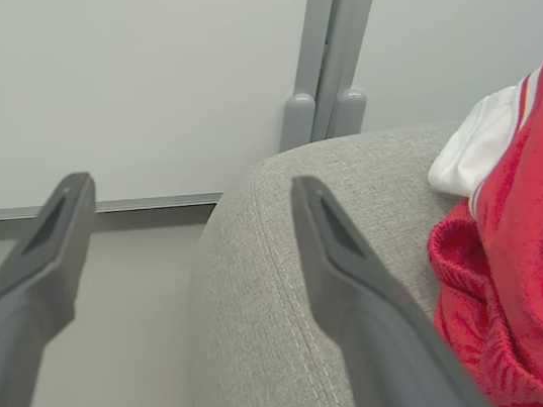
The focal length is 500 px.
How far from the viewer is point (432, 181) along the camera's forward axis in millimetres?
318

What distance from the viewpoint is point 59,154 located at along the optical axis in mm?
599

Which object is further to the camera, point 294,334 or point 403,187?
point 403,187

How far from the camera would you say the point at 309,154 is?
0.37 m

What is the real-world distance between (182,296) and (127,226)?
0.505 feet

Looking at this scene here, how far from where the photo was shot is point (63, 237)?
3.36 inches

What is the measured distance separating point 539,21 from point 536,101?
0.51m

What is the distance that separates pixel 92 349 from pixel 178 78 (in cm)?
34.4

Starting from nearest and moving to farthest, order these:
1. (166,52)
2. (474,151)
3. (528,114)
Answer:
(528,114), (474,151), (166,52)

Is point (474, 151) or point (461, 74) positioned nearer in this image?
point (474, 151)

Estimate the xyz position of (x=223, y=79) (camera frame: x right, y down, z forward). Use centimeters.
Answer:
(-5.6, -15.1, 59.5)

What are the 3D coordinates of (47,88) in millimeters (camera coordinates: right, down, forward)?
(-261, -134, 537)

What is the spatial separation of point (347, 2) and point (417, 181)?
329 mm

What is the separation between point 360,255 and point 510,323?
0.14 meters

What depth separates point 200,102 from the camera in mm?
607

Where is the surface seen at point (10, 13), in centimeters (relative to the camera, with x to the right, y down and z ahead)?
(-27.5, -20.1, 47.0)

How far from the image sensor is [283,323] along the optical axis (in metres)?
0.28

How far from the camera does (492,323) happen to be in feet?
0.69

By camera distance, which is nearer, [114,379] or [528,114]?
[528,114]

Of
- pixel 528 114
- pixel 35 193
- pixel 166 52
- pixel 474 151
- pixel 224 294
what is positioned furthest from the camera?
pixel 35 193

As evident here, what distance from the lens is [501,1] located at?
625 millimetres

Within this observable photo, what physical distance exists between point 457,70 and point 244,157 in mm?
296

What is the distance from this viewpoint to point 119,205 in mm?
680
